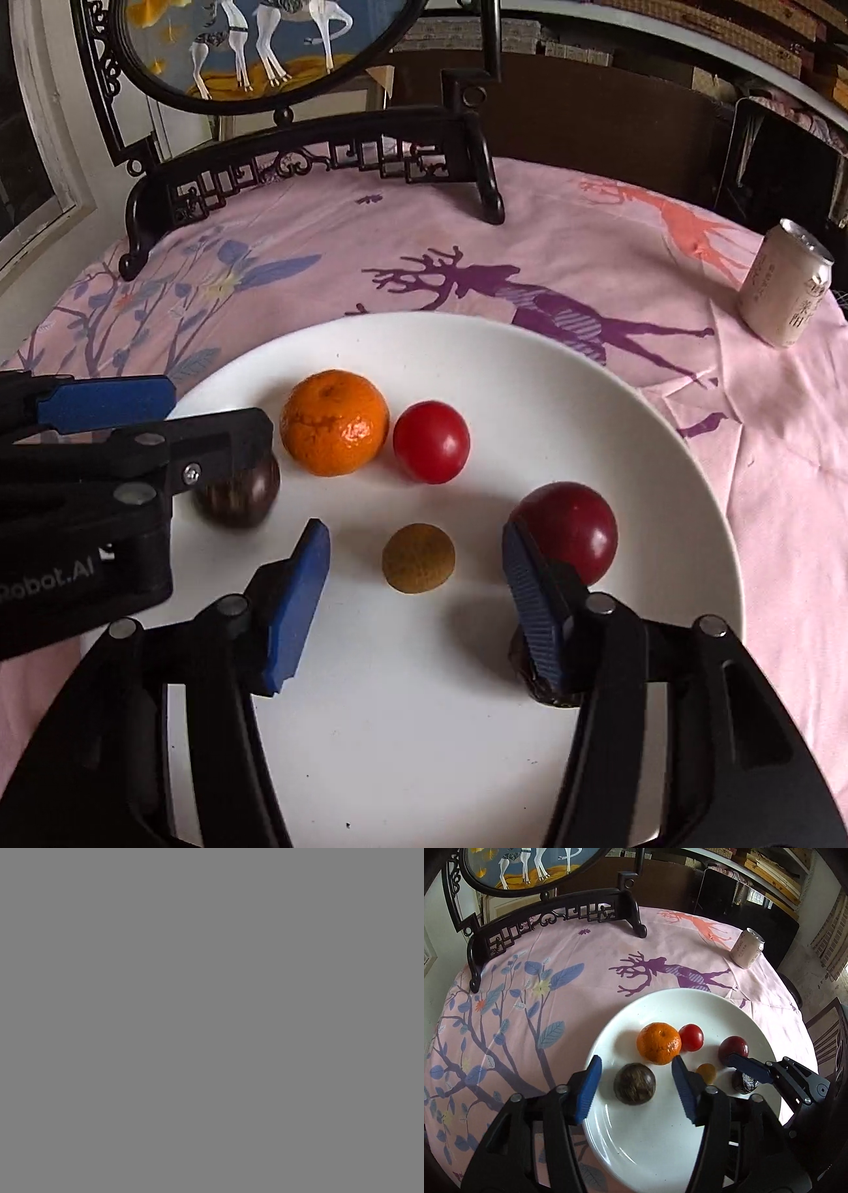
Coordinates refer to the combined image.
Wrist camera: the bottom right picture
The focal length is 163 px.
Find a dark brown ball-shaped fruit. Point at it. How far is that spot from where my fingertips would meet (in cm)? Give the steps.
Where the fingertips would meet: pixel (636, 1058), depth ≈ 13.1 cm
Dark brown ball-shaped fruit: pixel (634, 1084), depth ≈ 13.9 cm
Forward = object depth - fingertip depth = 13.9 - 13.1 = 0.8 cm
Right of the fingertips ≈ -0.1 cm
Down from the fingertips ≈ 2.7 cm
Distance = √(forward² + right² + down²) = √(0.8² + (-0.1)² + 2.7²) = 2.8 cm
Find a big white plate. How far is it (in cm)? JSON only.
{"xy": [715, 999], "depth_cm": 20.8}
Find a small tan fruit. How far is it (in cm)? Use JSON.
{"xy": [706, 1071], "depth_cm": 16.0}
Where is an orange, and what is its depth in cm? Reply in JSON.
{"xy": [658, 1043], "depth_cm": 15.4}
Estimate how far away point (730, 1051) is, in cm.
16.6
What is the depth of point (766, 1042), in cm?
18.0
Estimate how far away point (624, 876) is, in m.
0.24
